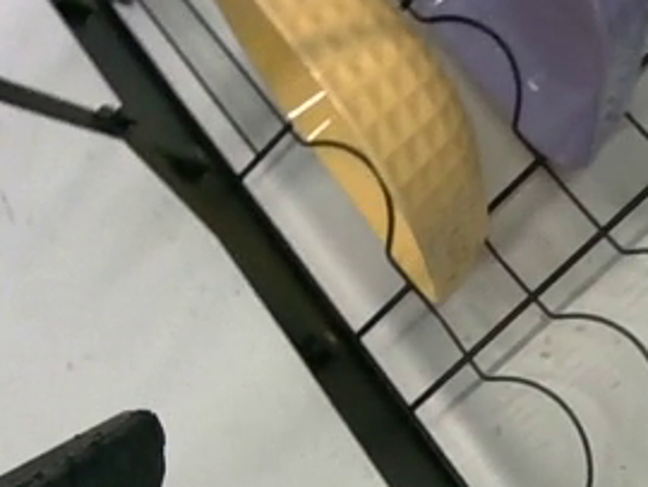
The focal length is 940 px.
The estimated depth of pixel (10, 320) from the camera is 50 cm.
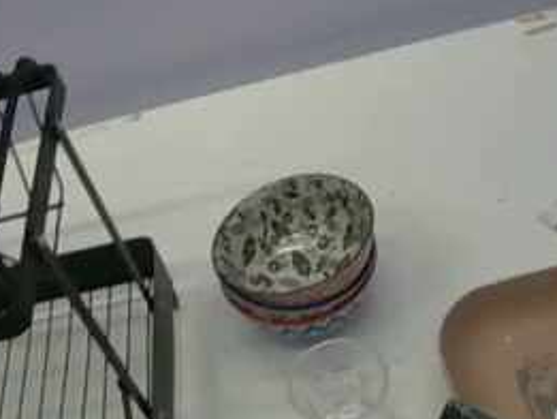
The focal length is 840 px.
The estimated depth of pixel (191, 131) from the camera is 82 cm.
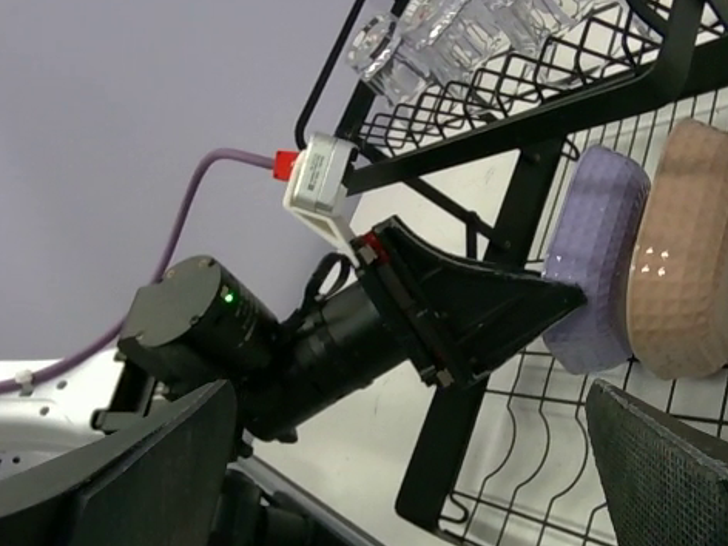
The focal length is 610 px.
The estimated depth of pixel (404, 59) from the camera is 38 cm.
